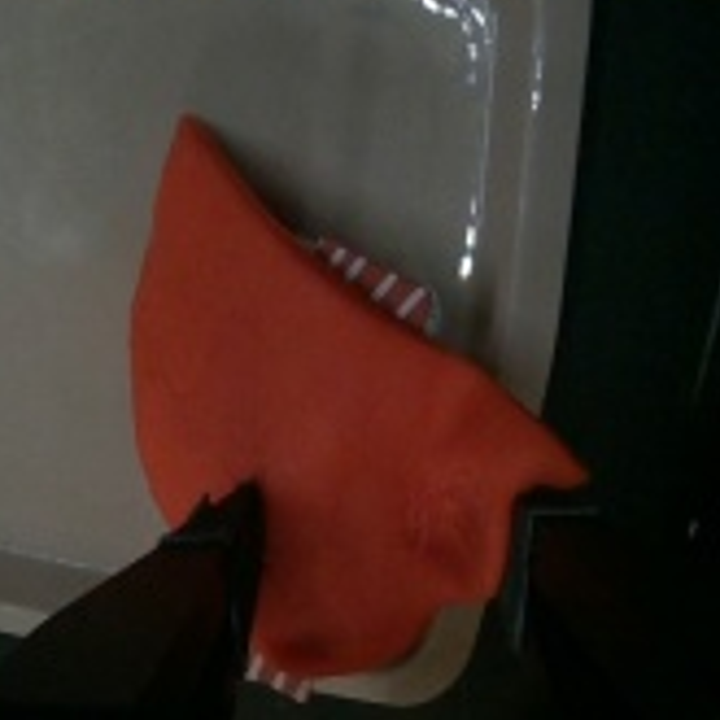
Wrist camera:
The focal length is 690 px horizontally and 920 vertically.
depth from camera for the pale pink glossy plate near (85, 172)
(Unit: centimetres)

15.5 centimetres

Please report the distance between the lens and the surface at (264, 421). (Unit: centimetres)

13.5 centimetres

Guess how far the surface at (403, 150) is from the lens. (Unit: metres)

0.156 metres

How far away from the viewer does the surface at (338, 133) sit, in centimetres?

15.5 centimetres

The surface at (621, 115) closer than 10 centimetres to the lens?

no

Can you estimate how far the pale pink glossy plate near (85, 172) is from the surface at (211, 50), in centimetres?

3.5 centimetres

